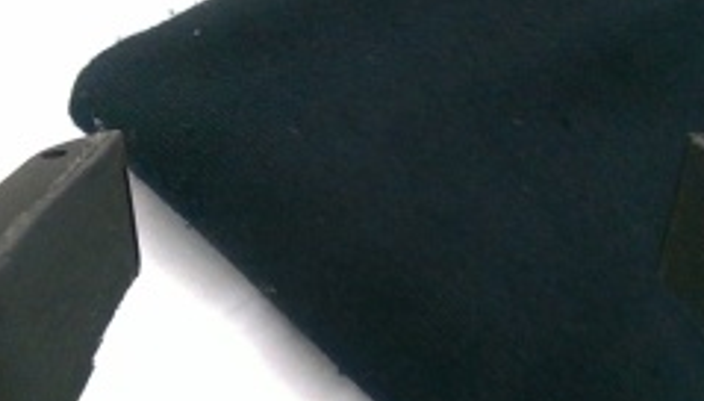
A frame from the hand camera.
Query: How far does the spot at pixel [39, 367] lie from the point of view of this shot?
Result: 7.5 cm
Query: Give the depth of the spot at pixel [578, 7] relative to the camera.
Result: 21.2 cm
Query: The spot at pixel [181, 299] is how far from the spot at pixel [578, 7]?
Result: 15.6 cm
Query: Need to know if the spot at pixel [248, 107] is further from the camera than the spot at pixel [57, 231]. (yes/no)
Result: yes
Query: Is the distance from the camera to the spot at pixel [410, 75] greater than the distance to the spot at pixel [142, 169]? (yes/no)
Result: yes
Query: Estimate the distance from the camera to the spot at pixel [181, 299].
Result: 16.4 cm
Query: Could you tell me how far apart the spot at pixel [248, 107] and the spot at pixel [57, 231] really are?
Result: 8.8 cm
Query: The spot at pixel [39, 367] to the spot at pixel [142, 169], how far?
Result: 8.7 cm
